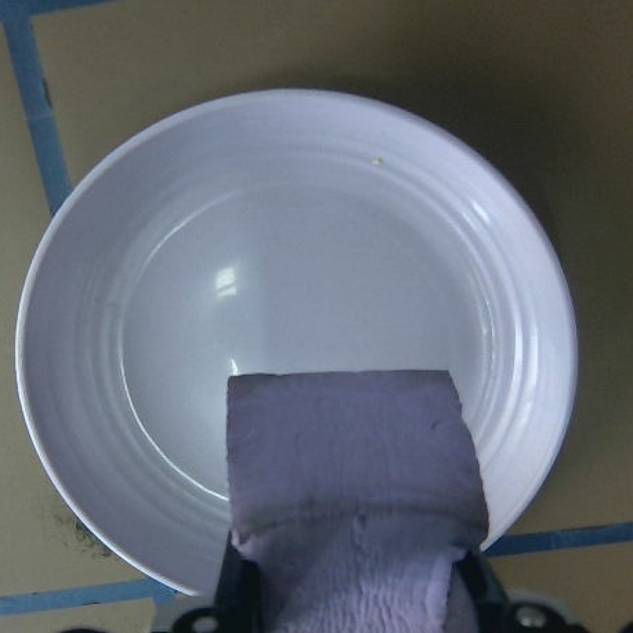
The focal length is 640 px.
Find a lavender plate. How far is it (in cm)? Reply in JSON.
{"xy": [267, 234], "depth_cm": 23.5}
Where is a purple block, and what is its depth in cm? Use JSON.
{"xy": [350, 462], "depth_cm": 14.5}
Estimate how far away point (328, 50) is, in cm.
21.9
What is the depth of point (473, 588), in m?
0.125
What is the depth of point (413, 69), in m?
0.221
